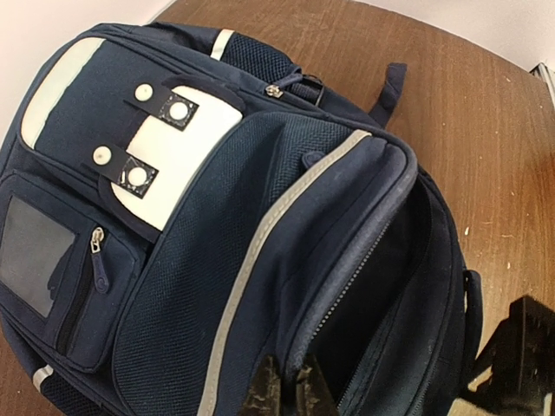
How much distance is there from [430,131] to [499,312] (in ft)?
0.697

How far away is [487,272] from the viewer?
9.55 inches

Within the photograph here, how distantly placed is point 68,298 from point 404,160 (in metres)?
0.223

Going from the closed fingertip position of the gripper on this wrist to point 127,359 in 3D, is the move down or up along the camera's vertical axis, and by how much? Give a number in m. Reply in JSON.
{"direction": "down", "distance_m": 0.034}

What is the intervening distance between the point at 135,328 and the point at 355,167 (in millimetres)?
157

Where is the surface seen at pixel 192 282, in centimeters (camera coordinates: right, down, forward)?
(-5.7, 4.0, 17.1)

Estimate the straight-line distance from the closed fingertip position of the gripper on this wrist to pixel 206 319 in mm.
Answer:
81

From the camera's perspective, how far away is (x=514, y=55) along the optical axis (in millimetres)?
376

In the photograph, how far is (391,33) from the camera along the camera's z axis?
0.366 metres

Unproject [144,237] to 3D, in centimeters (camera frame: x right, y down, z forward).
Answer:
(-9.6, 1.4, 18.4)

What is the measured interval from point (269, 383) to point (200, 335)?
0.097 metres

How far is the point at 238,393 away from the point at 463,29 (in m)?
0.602

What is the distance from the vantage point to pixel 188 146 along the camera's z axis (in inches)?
8.02

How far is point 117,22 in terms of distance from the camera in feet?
1.157

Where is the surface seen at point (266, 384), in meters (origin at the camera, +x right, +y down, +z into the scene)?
(-0.005, 0.047, 0.072)

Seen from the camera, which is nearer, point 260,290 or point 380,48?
point 260,290

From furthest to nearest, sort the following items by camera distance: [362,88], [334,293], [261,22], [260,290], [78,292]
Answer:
[261,22] → [362,88] → [78,292] → [260,290] → [334,293]

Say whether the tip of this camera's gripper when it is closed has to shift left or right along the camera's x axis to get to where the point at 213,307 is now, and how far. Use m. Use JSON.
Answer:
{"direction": "left", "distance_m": 0.043}

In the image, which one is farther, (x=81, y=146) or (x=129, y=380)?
(x=81, y=146)

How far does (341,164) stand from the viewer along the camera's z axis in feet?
0.434

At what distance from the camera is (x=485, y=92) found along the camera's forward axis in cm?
32.9

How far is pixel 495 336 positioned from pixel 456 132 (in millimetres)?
251

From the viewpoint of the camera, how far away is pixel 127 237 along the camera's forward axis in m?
0.184

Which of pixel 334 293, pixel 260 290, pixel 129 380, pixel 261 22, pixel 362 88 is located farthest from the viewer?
pixel 261 22

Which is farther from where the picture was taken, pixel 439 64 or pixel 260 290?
pixel 439 64

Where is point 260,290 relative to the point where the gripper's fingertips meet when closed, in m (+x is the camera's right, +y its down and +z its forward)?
(-0.011, -0.022, 0.025)

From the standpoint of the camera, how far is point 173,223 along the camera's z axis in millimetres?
187
